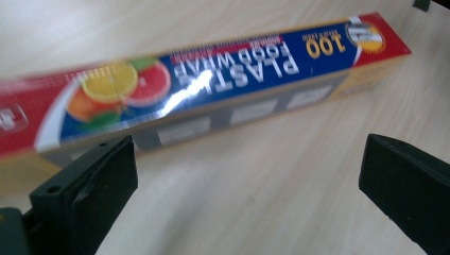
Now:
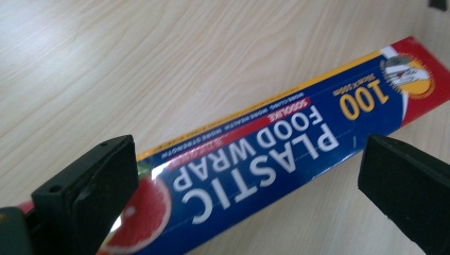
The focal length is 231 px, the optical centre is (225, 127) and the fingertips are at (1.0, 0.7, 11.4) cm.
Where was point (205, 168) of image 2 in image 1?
[197, 64]
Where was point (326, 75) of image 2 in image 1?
[301, 27]
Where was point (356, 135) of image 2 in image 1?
[313, 67]
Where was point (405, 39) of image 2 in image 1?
[372, 12]
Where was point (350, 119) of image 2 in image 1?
[312, 57]
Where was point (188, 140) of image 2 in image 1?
[188, 49]
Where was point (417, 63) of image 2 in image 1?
[375, 29]
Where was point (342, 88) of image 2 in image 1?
[309, 34]
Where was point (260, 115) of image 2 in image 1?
[243, 41]
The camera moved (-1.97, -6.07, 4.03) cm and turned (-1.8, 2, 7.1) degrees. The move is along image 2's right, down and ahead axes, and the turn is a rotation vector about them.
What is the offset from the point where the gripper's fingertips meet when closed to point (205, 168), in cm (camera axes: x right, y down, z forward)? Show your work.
In image 1: (197, 64)
Lens distortion: small
Without the rotation = (197, 64) rotated by (1.8, -2, -7.1) degrees = (180, 60)
Disparity in y = 60 − 168 = -108 px
Pixels from centre = 60 − 127 = -67 px
Depth = (focal length × move down − pixels from centre × move ahead) / disparity = (231 × (-6.07) − (-67) × 4.03) / (-108) = (-1402.17 − (-270.01)) / (-108) = -1132.16 / (-108) = 10.5 cm
Right of the camera = (x − centre x) × depth / focal length = (205 − 225) × 10.5 / 231 = -0.9 cm
Down from the camera = (y − centre y) × depth / focal length = (168 − 127) × 10.5 / 231 = 1.9 cm
Offset = (right, down, depth) − fingertips = (-0.9, 1.9, 10.5) − (1.0, 0.7, 11.4) = (-1.9, 1.2, -0.9) cm
Between the fingers? yes
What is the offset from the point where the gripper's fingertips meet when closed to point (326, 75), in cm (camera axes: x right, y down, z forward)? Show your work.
In image 1: (301, 27)
Lens distortion: small
Without the rotation = (301, 27) rotated by (1.8, -2, -7.1) degrees = (280, 11)
Disparity in y = 11 − 75 = -64 px
Pixels from centre = 11 − 127 = -116 px
Depth = (focal length × move down − pixels from centre × move ahead) / disparity = (231 × (-6.07) − (-116) × 4.03) / (-64) = (-1402.17 − (-467.48)) / (-64) = -934.69 / (-64) = 14.6 cm
Right of the camera = (x − centre x) × depth / focal length = (326 − 225) × 14.6 / 231 = 6.4 cm
Down from the camera = (y − centre y) × depth / focal length = (75 − 127) × 14.6 / 231 = -3.3 cm
Offset = (right, down, depth) − fingertips = (6.4, -3.3, 14.6) − (1.0, 0.7, 11.4) = (5.4, -4.0, 3.2) cm
Between the fingers? no
